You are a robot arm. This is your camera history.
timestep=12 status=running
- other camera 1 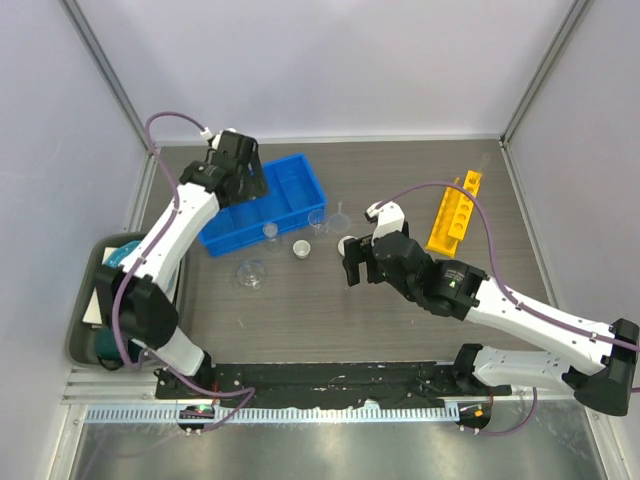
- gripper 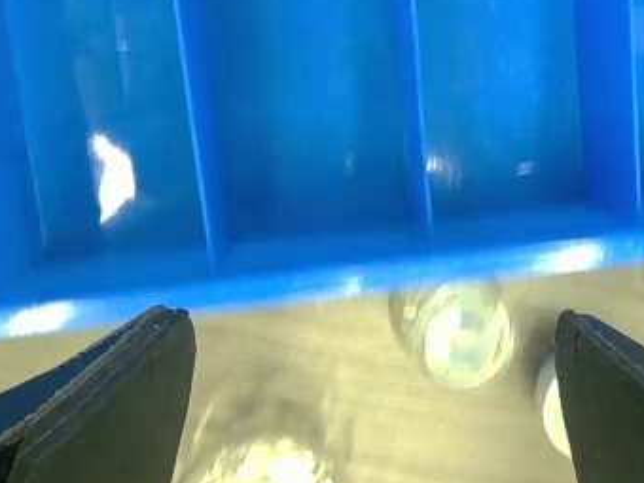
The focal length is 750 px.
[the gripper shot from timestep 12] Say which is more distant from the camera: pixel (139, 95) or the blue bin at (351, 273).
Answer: pixel (139, 95)
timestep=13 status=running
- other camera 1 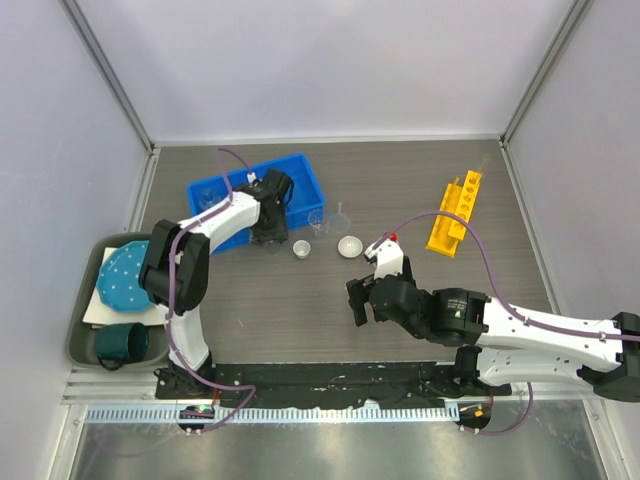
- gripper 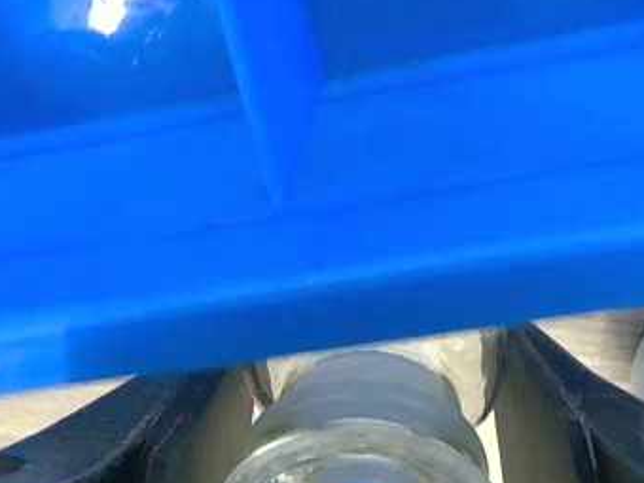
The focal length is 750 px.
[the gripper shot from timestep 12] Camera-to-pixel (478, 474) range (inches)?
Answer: ~14.2 inches
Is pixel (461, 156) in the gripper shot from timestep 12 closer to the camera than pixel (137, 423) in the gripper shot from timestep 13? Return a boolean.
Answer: false
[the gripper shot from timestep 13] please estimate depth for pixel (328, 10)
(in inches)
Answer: ~5.8 inches
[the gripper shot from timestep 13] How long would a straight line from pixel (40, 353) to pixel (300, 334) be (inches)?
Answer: ~1.2 inches
